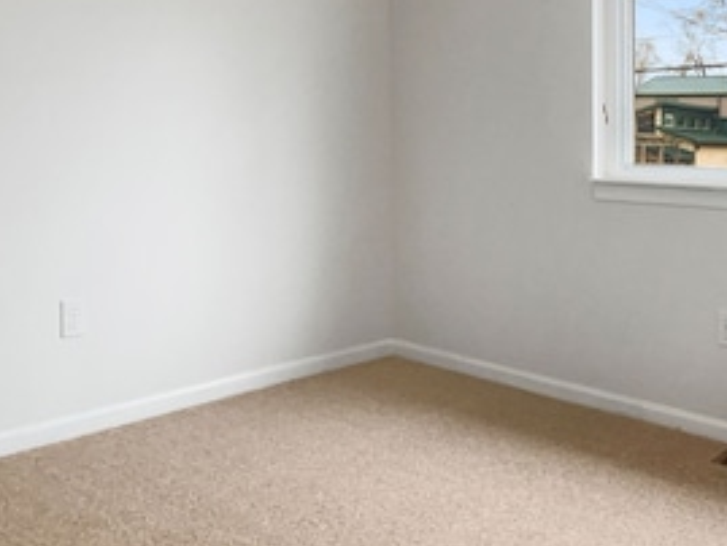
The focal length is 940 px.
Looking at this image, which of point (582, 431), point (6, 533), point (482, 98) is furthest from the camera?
point (482, 98)

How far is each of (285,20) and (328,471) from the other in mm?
1811

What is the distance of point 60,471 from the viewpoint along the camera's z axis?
9.64 ft

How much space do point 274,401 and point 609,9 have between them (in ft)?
6.20

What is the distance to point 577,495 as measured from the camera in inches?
101

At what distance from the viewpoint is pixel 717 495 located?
98.5 inches

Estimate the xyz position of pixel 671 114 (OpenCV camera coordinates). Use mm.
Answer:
(1079, -554, 3162)

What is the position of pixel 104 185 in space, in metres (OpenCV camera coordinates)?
(-0.84, -0.29, 3.30)

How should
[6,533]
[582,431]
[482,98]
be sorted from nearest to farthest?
[6,533] → [582,431] → [482,98]

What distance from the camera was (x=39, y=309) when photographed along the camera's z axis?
3174 millimetres

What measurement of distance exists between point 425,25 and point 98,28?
1.32 meters

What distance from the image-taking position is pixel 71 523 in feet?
8.38

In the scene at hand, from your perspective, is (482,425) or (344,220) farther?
(344,220)

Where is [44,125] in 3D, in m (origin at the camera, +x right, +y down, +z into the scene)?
(-0.98, -0.46, 3.14)

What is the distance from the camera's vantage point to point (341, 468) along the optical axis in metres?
2.85

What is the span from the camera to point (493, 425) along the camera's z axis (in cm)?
319

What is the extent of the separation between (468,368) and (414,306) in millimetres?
411

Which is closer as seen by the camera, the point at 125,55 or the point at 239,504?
the point at 239,504

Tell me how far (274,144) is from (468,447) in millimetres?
1462

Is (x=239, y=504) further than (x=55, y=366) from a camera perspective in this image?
No

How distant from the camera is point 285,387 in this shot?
376 centimetres

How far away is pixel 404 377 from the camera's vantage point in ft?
12.6

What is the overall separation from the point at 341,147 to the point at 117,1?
107cm
